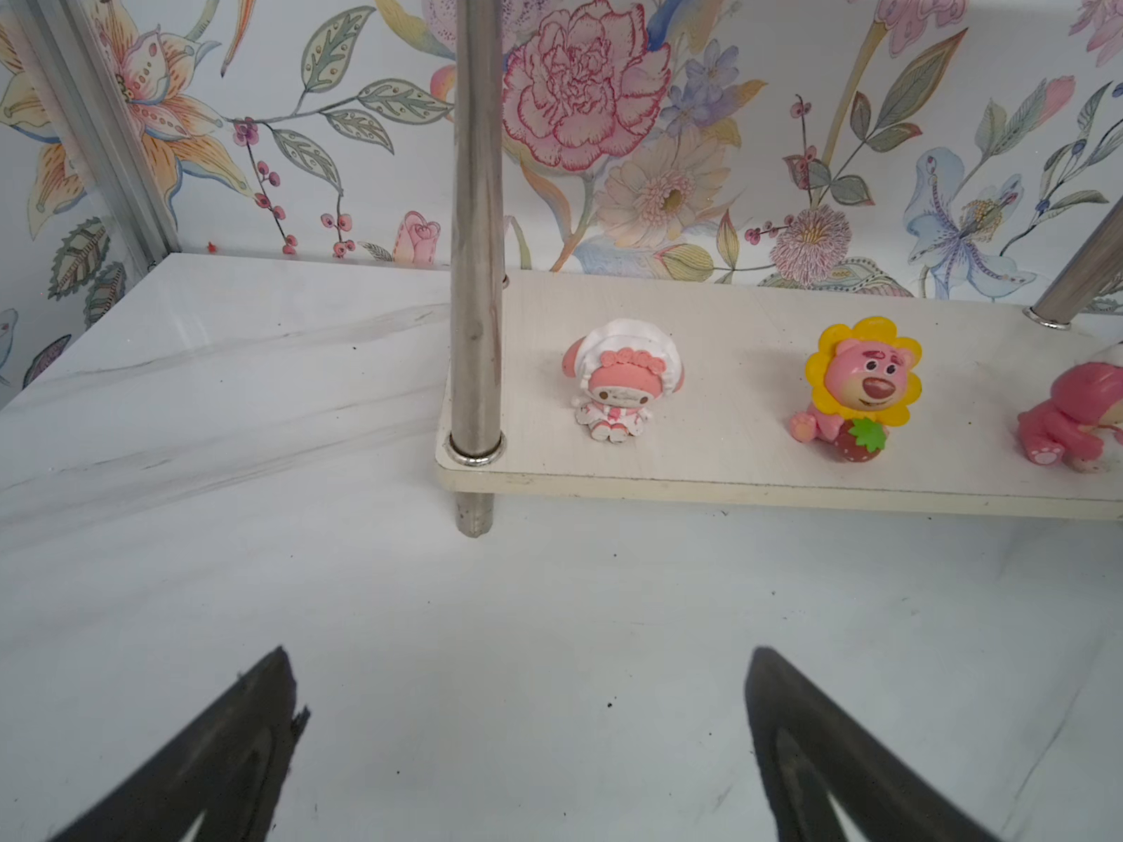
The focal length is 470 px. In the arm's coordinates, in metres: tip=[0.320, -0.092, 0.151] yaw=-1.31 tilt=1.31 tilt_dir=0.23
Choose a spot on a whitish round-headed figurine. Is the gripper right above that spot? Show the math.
Whitish round-headed figurine: pixel (625, 363)
Spot straight below the gripper: (491, 825)
Offset right in the image: about 0.051 m
Offset up in the image: about 0.140 m
Image right, in the arm's axes = (cos(yaw), sin(yaw)) = (cos(-1.31), sin(-1.31)) = (0.258, -0.966)
Image up, in the arm's axes = (-sin(yaw), cos(yaw)) = (0.966, 0.258)
Move = offset right * image right + offset up * image up = 0.051 * (0.258, -0.966) + 0.140 * (0.966, 0.258) = (0.148, -0.013) m
Goal = tip + move = (0.320, -0.092) + (0.148, -0.013) = (0.468, -0.105) m
Distance to move = sqrt(0.148^2 + (-0.013)^2) = 0.149 m
Lined up (within 0.02 m)? 0.149 >= 0.02, so no
